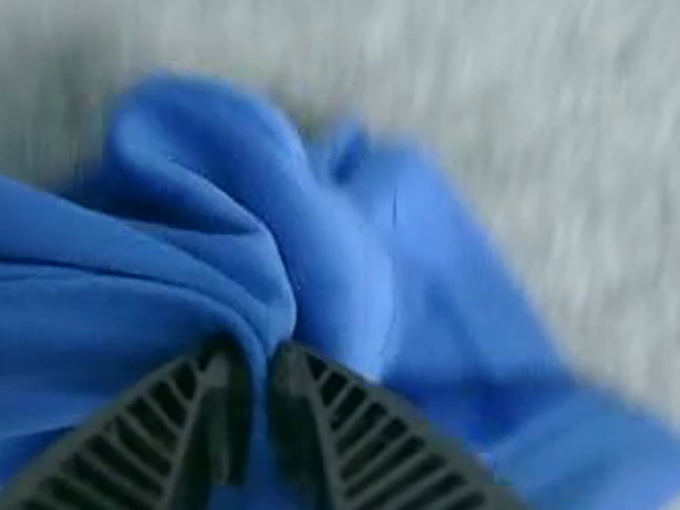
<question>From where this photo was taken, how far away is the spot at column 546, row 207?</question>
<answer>The estimated depth of the spot at column 546, row 207 from the camera is 22.6cm.</answer>
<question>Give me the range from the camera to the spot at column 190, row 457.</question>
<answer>The range from the camera to the spot at column 190, row 457 is 10.9cm.</answer>
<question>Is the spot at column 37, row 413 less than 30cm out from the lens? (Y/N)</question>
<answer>Y</answer>
